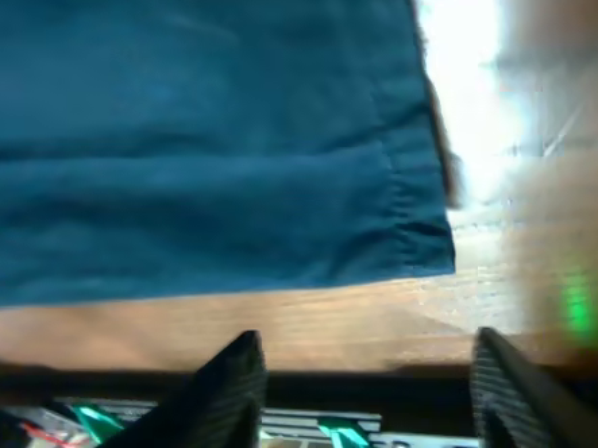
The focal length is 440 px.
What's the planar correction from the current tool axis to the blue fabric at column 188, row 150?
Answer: 5.0 centimeters to the left, 3.4 centimeters up
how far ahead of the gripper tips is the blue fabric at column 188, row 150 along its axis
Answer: 4.6 centimeters
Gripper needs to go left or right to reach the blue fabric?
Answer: left
